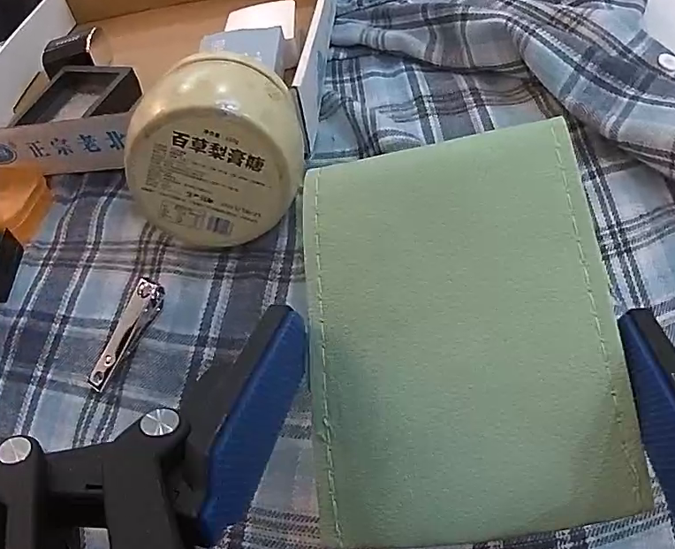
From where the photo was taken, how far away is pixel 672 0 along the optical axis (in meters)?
0.292

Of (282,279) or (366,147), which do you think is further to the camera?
(366,147)

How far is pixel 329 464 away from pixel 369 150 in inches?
6.39

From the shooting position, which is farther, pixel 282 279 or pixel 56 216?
pixel 56 216

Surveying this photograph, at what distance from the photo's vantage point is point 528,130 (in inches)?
4.76

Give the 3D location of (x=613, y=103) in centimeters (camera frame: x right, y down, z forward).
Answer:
(12.2, -7.4, 21.1)

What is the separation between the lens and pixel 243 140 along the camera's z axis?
0.185m

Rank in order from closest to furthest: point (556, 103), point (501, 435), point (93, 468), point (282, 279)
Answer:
point (93, 468)
point (501, 435)
point (282, 279)
point (556, 103)

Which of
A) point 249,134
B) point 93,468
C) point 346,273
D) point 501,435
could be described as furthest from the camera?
point 249,134

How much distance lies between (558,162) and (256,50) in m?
0.193

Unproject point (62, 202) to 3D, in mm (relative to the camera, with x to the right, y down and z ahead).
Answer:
(-152, -32, 269)

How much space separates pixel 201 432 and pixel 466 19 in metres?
0.247

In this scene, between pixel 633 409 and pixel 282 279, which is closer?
pixel 633 409

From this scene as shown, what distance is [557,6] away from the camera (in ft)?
0.814

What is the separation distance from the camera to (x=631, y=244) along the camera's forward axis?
0.620 ft

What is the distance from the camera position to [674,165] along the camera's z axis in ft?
0.602

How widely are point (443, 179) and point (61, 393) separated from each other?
0.176 metres

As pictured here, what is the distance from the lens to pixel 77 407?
19.6 centimetres

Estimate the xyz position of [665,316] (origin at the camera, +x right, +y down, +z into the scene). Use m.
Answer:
(0.114, 0.019, 0.168)

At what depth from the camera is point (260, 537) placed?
0.156 meters

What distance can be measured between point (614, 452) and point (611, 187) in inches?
5.91

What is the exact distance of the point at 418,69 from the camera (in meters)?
0.281

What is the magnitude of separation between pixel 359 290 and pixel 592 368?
54mm
